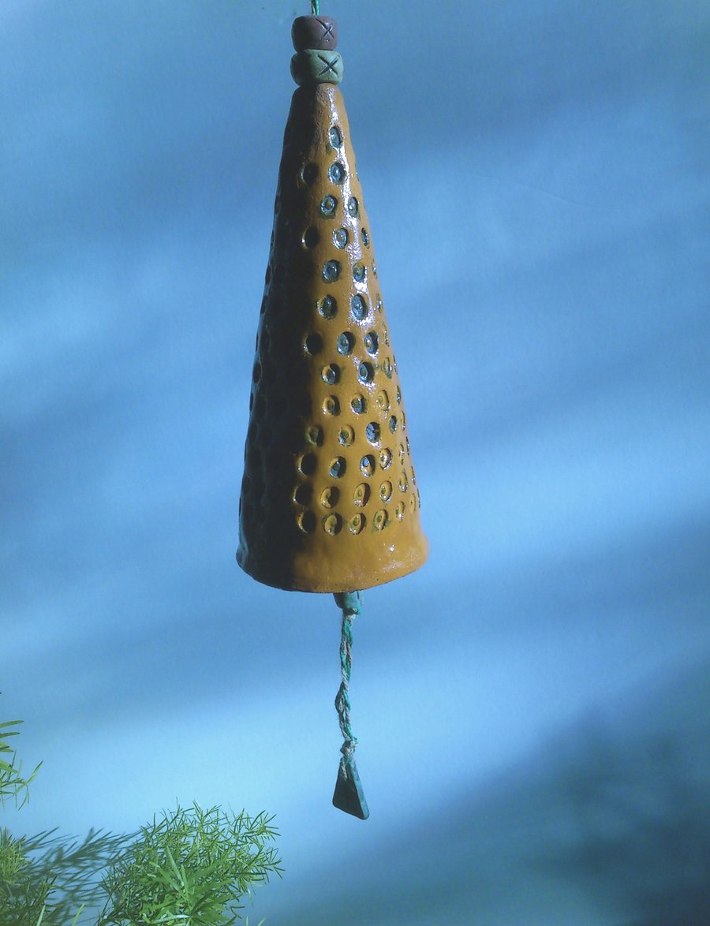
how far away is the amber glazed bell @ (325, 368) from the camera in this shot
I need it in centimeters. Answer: about 47.9cm
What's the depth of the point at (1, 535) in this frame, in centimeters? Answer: about 66.1cm
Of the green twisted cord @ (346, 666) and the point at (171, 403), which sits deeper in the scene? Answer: the point at (171, 403)
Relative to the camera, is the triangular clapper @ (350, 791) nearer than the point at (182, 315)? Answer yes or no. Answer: yes
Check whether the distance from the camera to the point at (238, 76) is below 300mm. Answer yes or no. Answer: no
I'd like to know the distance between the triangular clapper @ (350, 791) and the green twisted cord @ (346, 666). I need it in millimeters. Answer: about 56mm
